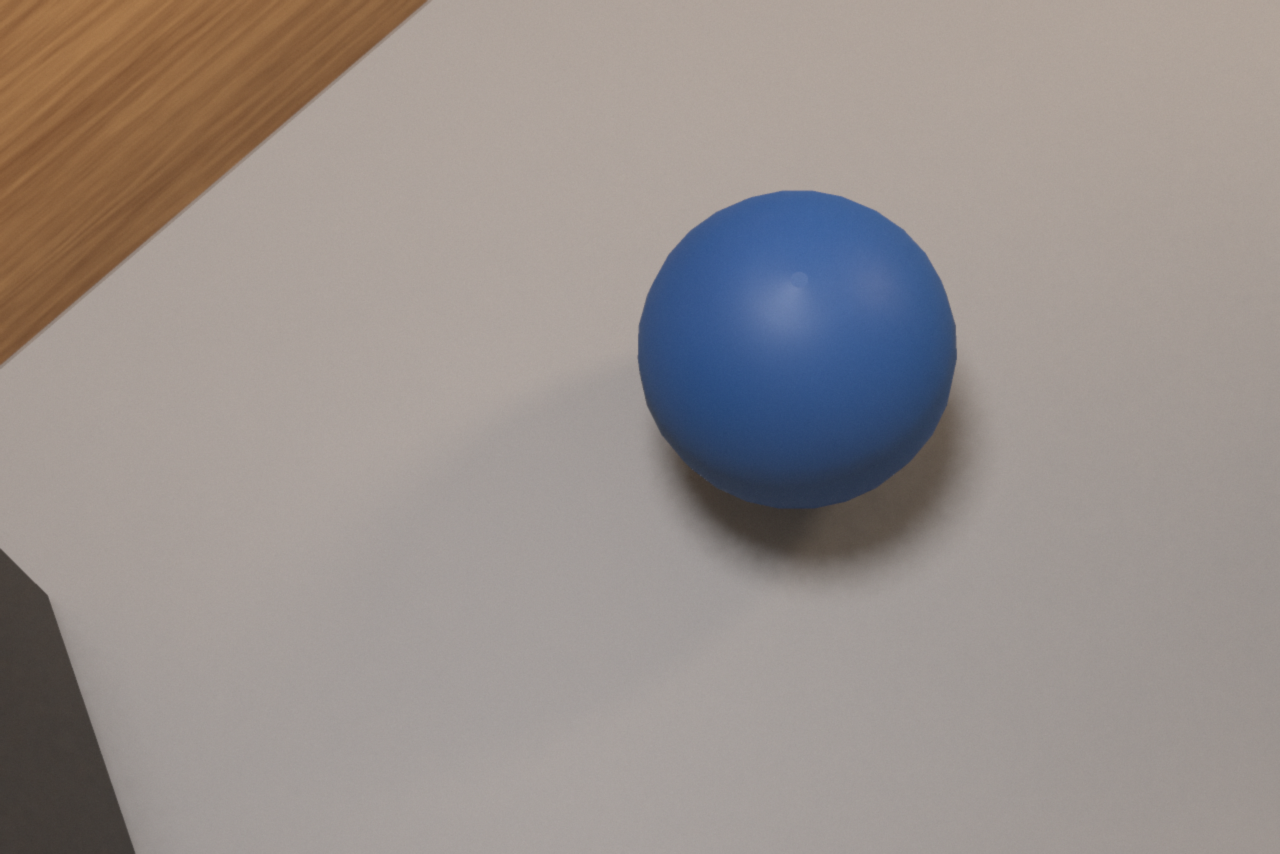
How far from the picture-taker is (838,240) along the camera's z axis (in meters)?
0.42

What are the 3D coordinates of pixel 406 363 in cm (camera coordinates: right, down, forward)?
(-5.3, -1.5, 48.7)

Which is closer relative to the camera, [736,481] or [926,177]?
[736,481]

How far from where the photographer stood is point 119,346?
0.49 meters

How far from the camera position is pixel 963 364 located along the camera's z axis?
0.48 meters

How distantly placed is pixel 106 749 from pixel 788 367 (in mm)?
170

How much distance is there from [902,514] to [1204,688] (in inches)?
2.89

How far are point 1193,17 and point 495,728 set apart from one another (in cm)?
23.8

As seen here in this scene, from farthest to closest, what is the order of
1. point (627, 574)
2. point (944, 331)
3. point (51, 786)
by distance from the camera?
1. point (627, 574)
2. point (944, 331)
3. point (51, 786)

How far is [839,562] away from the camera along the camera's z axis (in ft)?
1.52

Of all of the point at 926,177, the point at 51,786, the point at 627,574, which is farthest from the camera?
the point at 926,177

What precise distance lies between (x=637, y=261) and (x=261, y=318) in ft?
0.29

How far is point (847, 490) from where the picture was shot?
43.4cm

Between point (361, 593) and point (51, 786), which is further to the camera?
point (361, 593)

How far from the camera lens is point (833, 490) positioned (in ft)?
1.42

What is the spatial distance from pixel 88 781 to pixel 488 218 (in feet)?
0.52

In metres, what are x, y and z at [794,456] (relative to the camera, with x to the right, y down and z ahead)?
(0.031, 0.006, 0.422)

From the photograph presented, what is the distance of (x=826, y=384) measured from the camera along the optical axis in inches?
16.33

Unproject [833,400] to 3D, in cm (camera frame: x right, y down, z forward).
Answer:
(3.8, -0.5, 41.6)

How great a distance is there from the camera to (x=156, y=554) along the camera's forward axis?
18.61 inches

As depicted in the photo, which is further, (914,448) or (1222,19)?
(1222,19)

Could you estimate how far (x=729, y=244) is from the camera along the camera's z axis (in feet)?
1.39

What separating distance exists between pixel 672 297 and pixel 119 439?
5.48 inches
